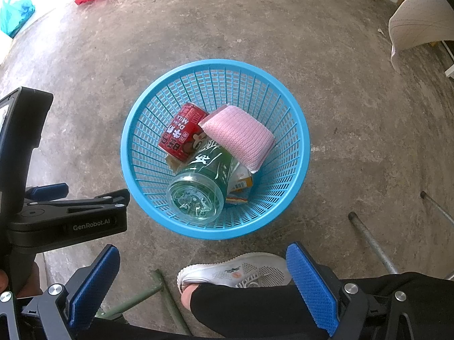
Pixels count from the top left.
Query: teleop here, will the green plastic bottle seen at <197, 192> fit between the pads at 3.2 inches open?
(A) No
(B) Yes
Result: B
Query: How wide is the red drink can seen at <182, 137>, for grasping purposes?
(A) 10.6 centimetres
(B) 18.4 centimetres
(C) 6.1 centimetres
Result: C
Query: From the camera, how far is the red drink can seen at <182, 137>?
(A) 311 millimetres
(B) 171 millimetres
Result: A
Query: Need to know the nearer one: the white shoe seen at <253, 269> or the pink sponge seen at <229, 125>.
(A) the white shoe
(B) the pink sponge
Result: B
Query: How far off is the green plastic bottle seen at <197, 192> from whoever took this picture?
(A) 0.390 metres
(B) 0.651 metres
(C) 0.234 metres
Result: C
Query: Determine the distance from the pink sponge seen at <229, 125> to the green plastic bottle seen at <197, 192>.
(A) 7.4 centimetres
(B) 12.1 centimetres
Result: B
